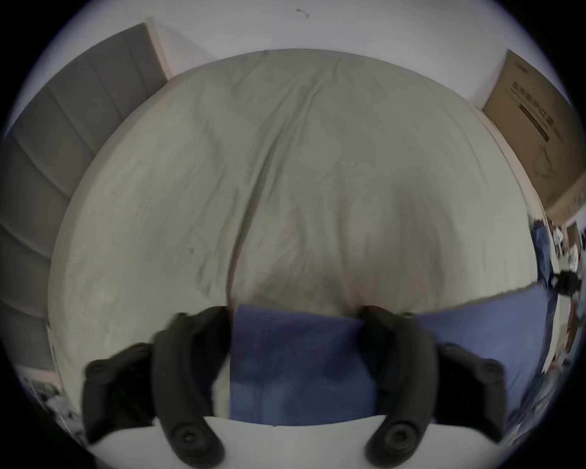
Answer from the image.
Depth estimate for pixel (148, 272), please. 107 millimetres
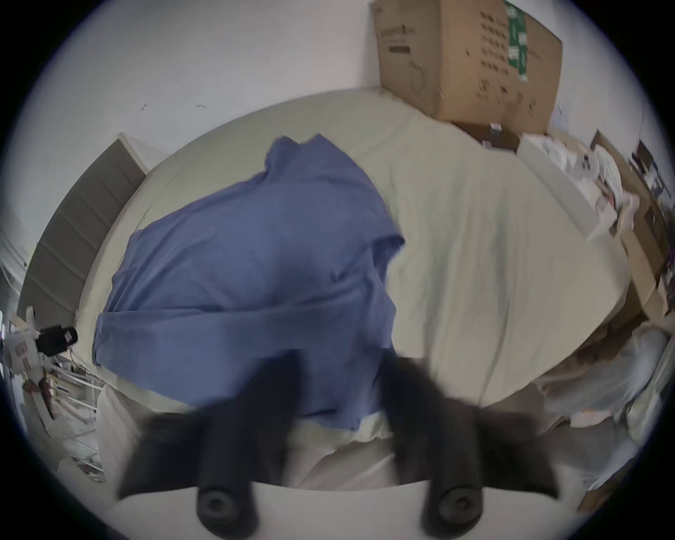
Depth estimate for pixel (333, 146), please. 365 millimetres
